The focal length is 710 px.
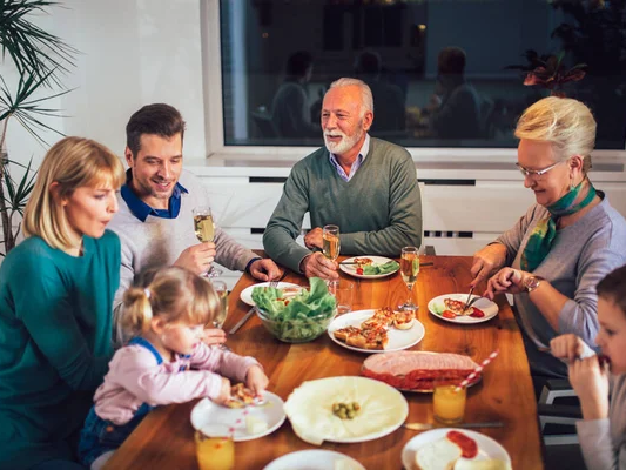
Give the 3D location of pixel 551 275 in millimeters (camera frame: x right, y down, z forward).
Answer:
(717, 122, 2117)

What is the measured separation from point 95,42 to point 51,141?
0.60 m

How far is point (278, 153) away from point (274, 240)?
181cm

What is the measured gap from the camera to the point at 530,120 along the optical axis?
6.91ft

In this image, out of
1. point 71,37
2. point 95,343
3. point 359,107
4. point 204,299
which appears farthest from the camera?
point 71,37

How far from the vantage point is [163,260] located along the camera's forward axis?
233cm

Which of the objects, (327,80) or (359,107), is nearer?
(359,107)

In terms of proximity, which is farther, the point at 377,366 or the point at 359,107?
the point at 359,107

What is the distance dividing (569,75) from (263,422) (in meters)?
2.87

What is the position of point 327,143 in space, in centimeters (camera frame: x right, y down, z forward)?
(6, -37, 290)

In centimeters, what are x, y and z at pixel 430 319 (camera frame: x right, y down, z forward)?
(34, 24, 205)

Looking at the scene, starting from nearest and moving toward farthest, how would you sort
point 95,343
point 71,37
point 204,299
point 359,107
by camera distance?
1. point 204,299
2. point 95,343
3. point 359,107
4. point 71,37

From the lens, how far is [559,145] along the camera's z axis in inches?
81.2

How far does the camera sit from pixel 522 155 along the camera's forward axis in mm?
2132

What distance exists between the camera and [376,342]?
5.96 ft

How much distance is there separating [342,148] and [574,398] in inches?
52.9

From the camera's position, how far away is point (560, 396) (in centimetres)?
194

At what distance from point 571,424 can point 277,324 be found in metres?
0.83

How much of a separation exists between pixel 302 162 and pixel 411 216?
1.69 ft

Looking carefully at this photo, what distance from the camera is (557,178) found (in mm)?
2081

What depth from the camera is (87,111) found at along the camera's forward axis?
4.02m

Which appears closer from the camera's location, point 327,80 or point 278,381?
point 278,381

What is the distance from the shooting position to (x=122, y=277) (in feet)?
7.20
